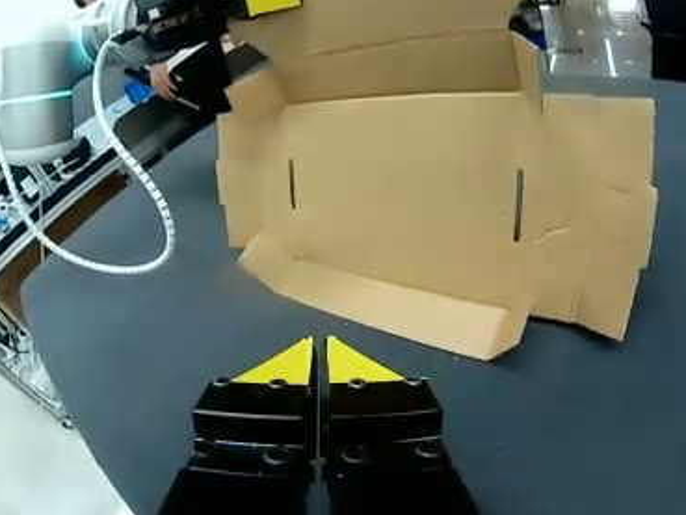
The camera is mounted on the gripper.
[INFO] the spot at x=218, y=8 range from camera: 25.9 cm
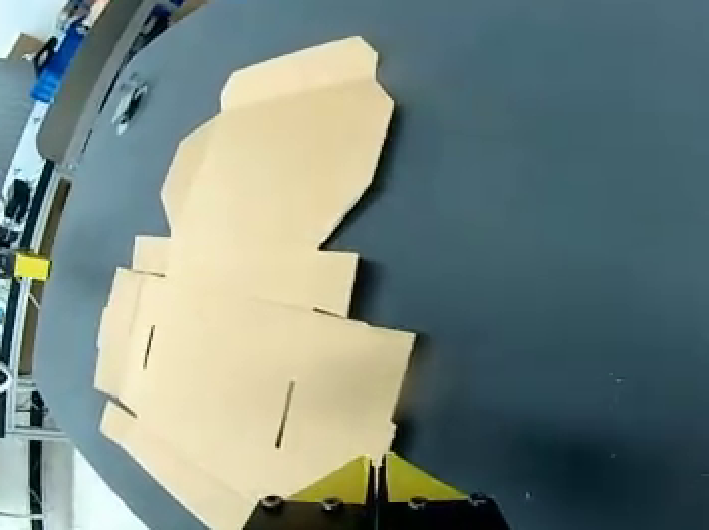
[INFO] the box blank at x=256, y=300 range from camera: 29.6 cm
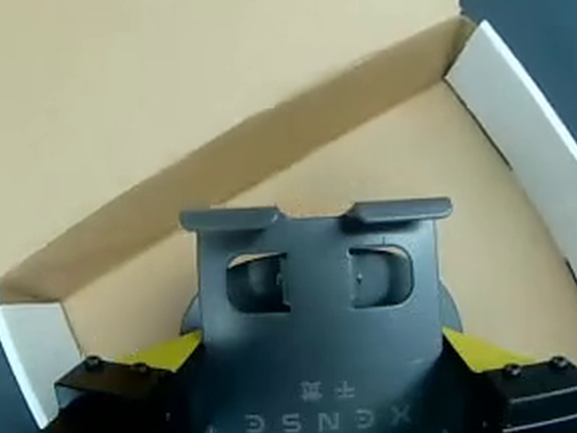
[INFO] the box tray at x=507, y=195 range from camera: 15.3 cm
